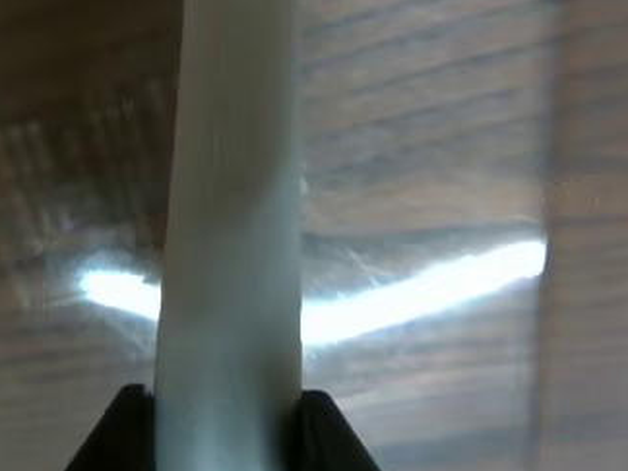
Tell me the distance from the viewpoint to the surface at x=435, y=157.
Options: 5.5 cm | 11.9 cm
11.9 cm
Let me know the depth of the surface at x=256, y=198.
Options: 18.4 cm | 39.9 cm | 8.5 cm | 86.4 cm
8.5 cm
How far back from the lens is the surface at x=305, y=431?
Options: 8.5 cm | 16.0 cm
8.5 cm
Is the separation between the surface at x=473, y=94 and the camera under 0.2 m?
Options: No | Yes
Yes
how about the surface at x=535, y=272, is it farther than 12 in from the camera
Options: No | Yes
No
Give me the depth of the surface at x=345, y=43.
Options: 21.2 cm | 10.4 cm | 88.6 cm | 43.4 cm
10.4 cm
